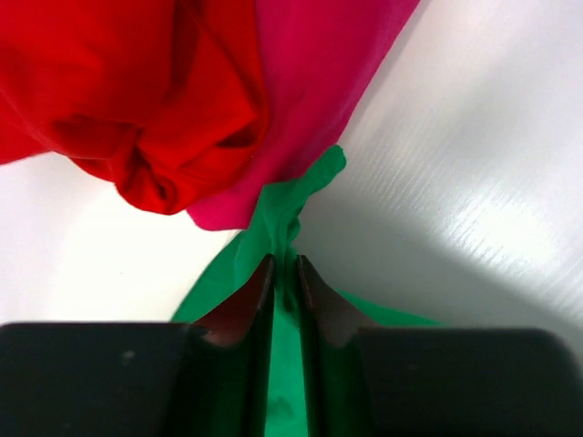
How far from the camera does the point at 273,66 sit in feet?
0.538

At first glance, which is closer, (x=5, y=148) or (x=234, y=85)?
(x=234, y=85)

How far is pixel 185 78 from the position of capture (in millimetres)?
159

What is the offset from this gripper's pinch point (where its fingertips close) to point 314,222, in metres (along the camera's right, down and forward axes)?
(0.018, -0.017, 0.083)

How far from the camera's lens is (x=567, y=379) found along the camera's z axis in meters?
0.032

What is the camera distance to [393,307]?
0.238 meters

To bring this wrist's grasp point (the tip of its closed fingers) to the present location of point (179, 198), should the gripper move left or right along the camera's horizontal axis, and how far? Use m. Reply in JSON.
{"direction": "left", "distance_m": 0.052}

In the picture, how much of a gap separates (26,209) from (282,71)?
0.254m

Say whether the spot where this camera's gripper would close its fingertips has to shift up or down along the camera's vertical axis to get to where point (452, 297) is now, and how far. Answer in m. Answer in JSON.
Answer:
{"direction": "down", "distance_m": 0.031}

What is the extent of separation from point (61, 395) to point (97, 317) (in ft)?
1.069

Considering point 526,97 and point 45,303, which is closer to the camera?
point 526,97

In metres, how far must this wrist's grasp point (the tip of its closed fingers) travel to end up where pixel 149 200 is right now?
0.077

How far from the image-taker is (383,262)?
0.230 m

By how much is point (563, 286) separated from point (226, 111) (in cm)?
21.3

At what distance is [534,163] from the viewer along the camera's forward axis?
19.1 centimetres

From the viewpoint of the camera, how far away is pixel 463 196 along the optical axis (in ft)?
0.673

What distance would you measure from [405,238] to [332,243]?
1.80 inches

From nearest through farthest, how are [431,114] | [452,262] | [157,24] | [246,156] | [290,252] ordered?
[157,24]
[290,252]
[246,156]
[431,114]
[452,262]

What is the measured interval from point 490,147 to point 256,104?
0.129 m

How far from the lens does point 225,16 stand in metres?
0.151

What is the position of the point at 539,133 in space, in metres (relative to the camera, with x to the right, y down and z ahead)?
(0.130, -0.046, 0.186)

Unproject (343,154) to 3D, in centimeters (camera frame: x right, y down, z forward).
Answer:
(3.0, -3.9, 20.9)

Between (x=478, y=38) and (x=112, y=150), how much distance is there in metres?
0.181

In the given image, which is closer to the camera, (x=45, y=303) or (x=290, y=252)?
(x=290, y=252)

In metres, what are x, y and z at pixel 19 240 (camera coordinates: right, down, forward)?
(-0.233, 0.017, 0.303)

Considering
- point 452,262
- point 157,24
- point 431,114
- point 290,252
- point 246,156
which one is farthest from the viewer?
point 452,262

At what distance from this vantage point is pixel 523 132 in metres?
0.188
